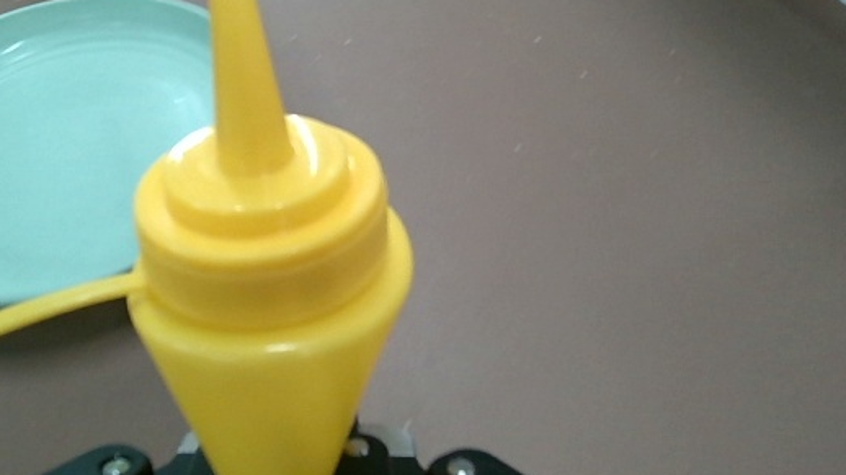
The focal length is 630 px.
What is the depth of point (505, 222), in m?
0.289
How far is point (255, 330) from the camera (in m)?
0.096
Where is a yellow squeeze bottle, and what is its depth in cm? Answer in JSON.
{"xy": [275, 263], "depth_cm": 9.2}
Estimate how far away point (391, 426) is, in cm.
22.9
